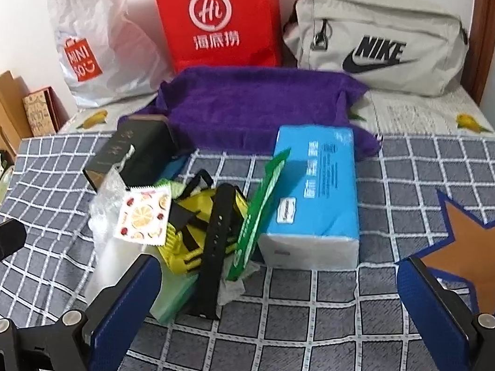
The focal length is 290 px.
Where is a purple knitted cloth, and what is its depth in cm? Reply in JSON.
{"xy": [234, 110], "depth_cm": 47.6}
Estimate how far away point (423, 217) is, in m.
0.298
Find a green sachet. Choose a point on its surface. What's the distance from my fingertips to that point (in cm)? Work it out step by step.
Where the fingertips would meet: pixel (280, 255), depth ≈ 12.9 cm
Green sachet: pixel (253, 224), depth ≈ 24.7 cm
Ahead = object depth - fingertip depth = 24.7 - 12.9 = 11.8 cm
Right of the fingertips ≈ -2.3 cm
Down from the fingertips ≈ 0.6 cm
Straight-line distance = √(ahead² + right² + down²) = √(11.8² + (-2.3)² + 0.6²) = 12.0 cm
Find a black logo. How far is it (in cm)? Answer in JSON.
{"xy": [385, 51], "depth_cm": 46.0}
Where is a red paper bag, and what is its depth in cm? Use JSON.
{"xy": [219, 4], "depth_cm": 46.4}
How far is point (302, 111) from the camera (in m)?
0.454
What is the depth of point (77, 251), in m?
0.289
